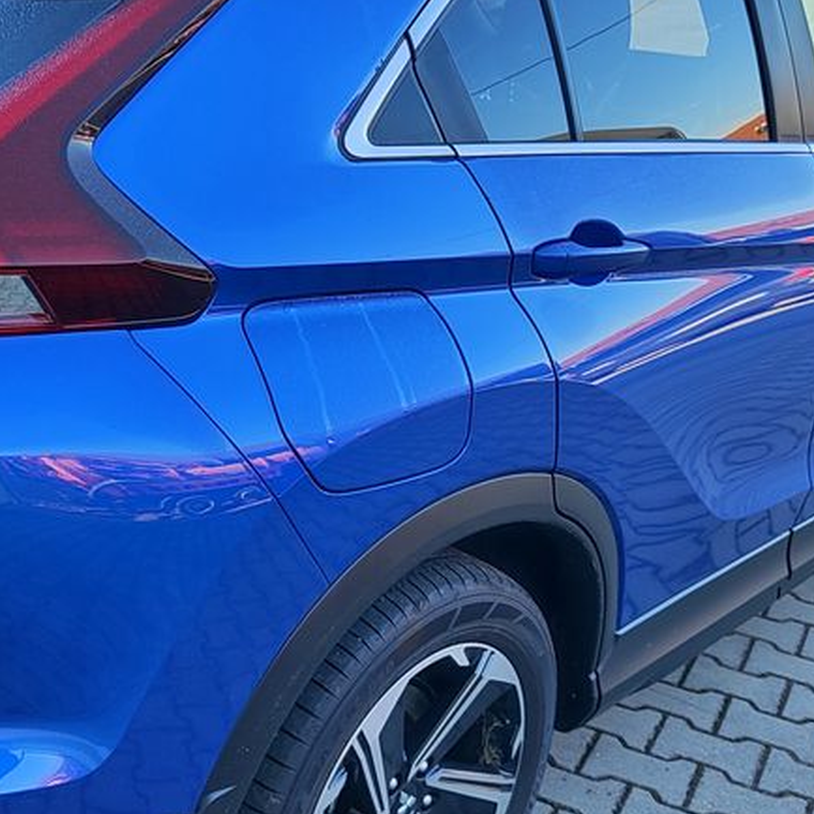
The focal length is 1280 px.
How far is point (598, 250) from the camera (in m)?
1.656
